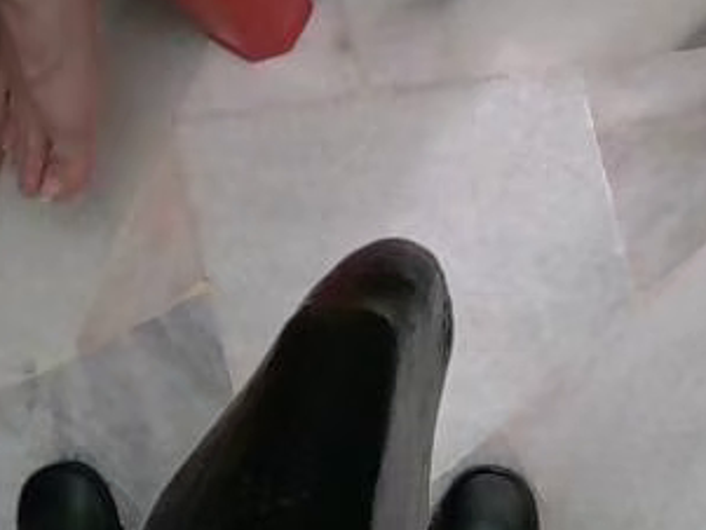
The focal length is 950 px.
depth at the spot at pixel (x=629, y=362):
651mm
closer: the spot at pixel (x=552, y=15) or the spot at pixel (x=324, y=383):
the spot at pixel (x=324, y=383)
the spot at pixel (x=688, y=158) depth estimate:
644mm
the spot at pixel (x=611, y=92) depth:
662mm
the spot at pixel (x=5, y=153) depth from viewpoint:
730mm
